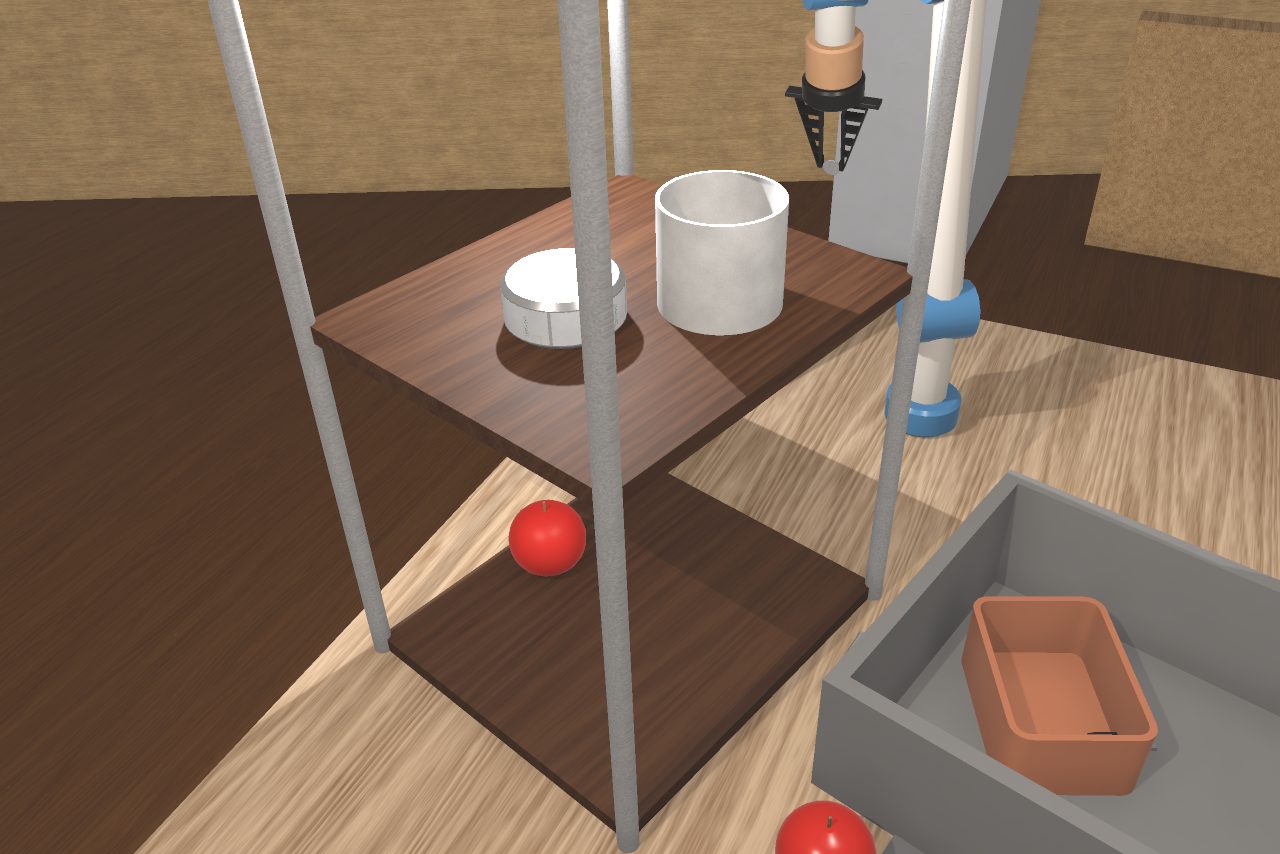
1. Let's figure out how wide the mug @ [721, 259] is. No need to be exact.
8 cm
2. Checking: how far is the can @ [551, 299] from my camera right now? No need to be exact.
69 cm
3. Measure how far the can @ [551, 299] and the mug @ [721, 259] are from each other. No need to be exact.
11 cm
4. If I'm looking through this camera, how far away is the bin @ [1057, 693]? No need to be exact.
88 cm
